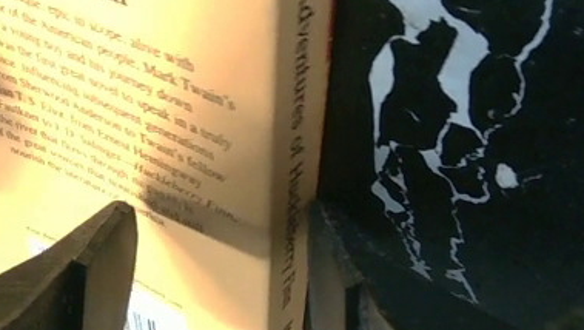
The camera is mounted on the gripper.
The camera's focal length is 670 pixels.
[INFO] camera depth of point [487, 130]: 111 millimeters
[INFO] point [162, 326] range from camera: 185 millimeters
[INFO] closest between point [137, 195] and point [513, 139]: point [513, 139]
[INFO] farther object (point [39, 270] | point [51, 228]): point [51, 228]
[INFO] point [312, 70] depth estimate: 122 millimeters
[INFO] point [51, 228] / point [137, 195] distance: 44 millimeters
